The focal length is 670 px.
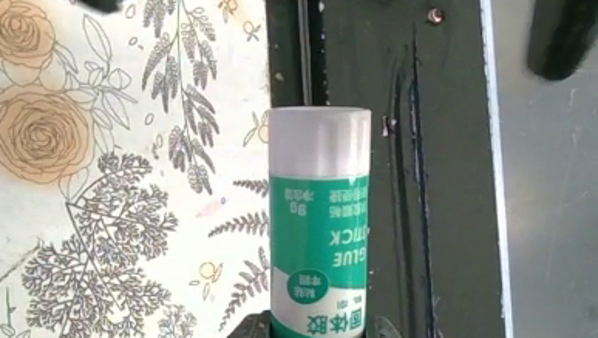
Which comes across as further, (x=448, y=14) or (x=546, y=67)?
(x=448, y=14)

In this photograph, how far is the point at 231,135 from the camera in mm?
320

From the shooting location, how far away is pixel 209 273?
0.993 ft

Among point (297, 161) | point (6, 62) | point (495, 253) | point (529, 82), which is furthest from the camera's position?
point (529, 82)

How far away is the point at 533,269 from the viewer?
0.41 meters

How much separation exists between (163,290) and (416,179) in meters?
0.16

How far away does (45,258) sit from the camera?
26.7 cm

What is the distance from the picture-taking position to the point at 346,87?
0.36 metres

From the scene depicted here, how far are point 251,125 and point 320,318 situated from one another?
0.690 ft

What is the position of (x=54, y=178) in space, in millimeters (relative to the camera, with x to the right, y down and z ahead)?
(-99, 4, 275)

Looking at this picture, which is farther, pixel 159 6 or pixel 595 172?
pixel 595 172

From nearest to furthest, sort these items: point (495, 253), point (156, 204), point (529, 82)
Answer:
point (156, 204)
point (495, 253)
point (529, 82)

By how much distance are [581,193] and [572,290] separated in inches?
2.69

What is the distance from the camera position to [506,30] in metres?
0.43

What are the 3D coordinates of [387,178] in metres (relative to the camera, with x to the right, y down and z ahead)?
(0.048, 0.006, 0.363)

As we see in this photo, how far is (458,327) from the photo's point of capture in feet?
1.22

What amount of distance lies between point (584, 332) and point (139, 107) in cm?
32.6

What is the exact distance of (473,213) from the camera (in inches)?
15.43

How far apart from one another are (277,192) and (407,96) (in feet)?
0.87

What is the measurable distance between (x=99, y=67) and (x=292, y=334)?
0.20 meters

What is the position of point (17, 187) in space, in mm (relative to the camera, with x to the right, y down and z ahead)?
(-110, 8, 267)

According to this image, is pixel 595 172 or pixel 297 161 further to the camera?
pixel 595 172

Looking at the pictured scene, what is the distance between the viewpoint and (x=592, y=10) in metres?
0.08
